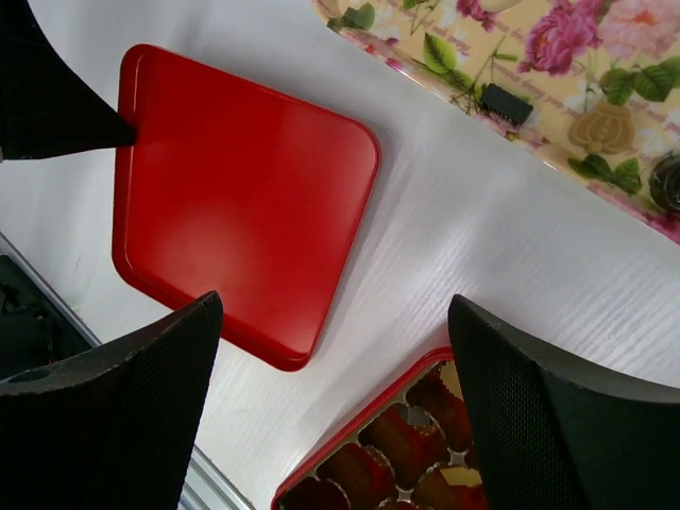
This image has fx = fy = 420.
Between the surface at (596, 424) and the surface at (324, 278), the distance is 0.228 meters.
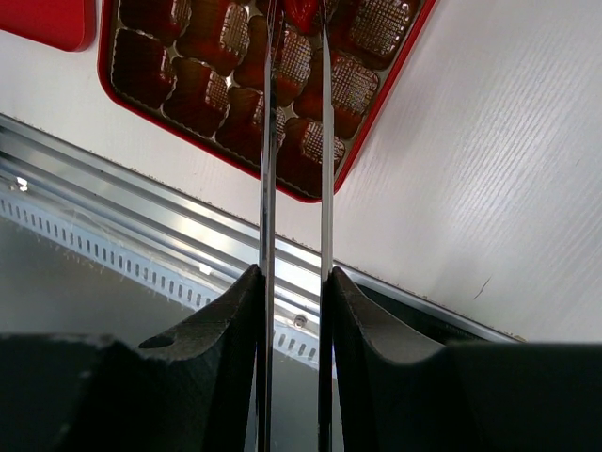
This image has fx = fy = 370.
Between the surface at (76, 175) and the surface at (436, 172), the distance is 0.346 meters.
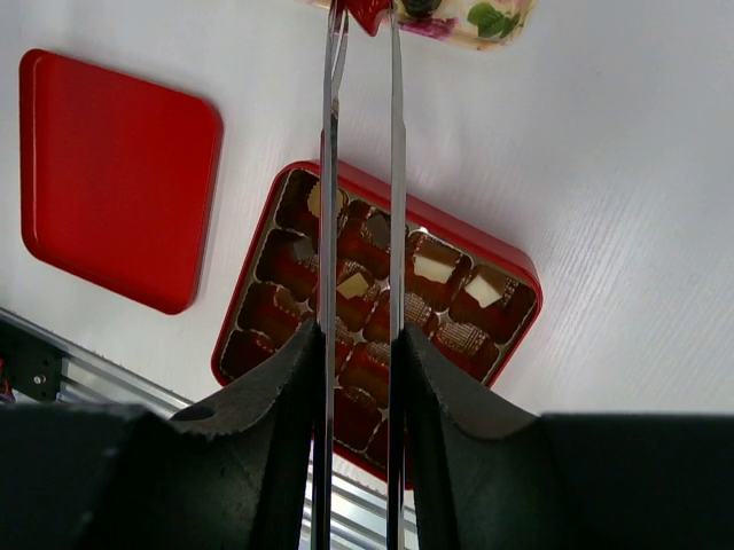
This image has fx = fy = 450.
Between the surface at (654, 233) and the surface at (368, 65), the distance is 0.217 meters.
